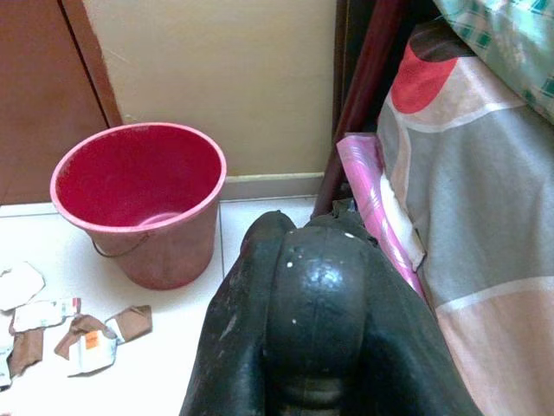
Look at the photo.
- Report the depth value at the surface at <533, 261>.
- 33.7 centimeters
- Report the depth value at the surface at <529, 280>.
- 34.1 centimeters
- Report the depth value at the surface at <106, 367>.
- 67.7 centimeters
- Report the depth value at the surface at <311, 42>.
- 65.6 centimeters
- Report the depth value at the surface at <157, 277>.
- 73.3 centimeters
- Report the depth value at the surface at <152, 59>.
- 64.7 centimeters
